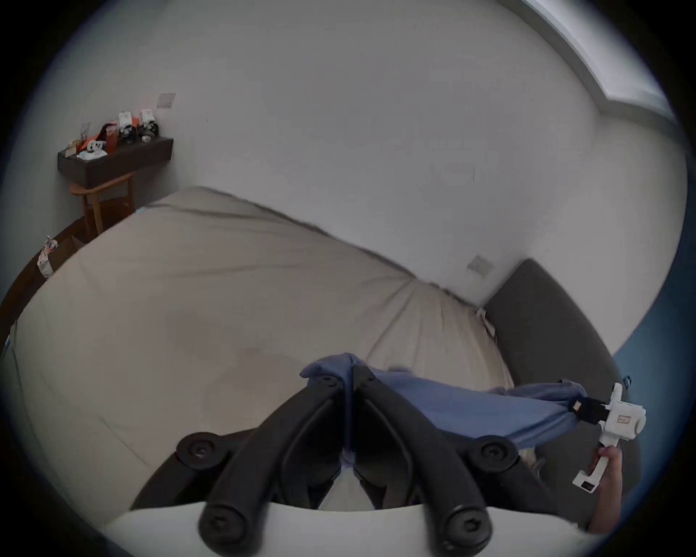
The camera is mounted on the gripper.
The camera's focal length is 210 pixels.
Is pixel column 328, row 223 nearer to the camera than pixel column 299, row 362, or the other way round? Between pixel column 299, row 362 and pixel column 328, row 223, the one that comes first in depth is pixel column 299, row 362.
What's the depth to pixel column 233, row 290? The z-distance from the camera to pixel column 233, row 290 is 0.543 meters.
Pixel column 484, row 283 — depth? The depth of pixel column 484, row 283 is 1.156 meters.
